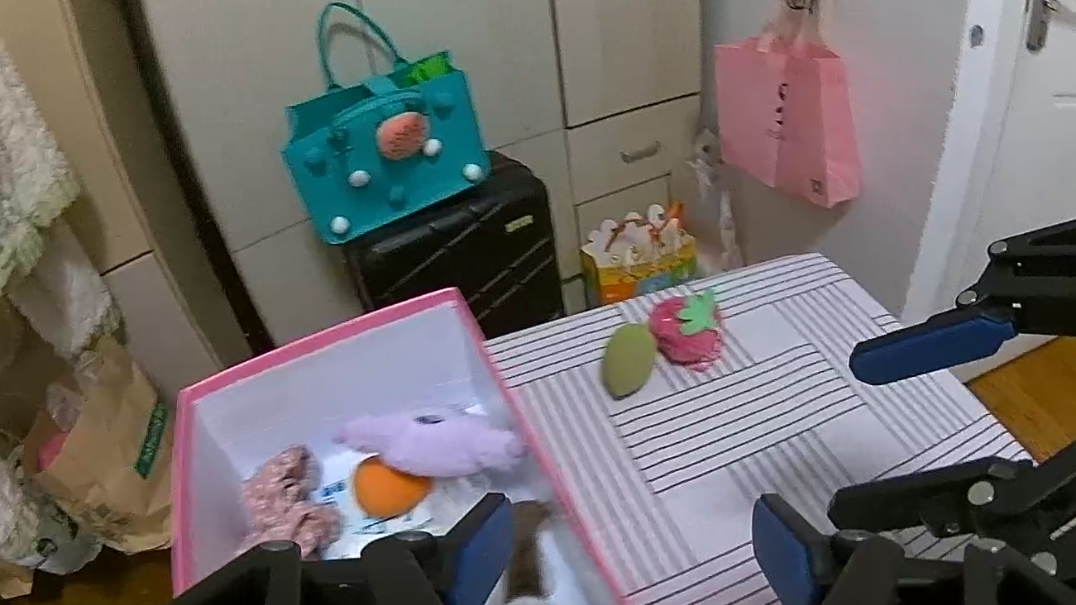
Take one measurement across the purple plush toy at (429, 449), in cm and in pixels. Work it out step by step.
True span: about 3.8 cm
Endpoints: (429, 410), (429, 477)
Span in the image = 477 - 410 = 67 px
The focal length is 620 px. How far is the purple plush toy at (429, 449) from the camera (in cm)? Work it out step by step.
Distance from the camera = focal length * true span / span in the image = 620 * 3.8 / 67 = 35.2 cm
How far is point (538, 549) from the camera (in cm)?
31.2
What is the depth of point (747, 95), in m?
1.03
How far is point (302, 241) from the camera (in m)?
0.99
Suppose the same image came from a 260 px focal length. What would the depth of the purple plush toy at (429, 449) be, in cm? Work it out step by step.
Distance from the camera = focal length * true span / span in the image = 260 * 3.8 / 67 = 14.7 cm
